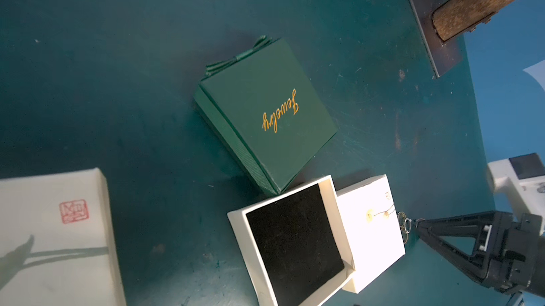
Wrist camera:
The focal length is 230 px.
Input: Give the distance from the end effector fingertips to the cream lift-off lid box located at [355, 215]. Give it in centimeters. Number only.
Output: 12.8
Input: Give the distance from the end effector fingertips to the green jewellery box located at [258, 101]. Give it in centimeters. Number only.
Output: 11.9
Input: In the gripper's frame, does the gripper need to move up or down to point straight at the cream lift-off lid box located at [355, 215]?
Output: down
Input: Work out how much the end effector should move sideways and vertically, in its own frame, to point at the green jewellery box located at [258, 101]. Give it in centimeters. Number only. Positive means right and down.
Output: (-2.6, -6.1)
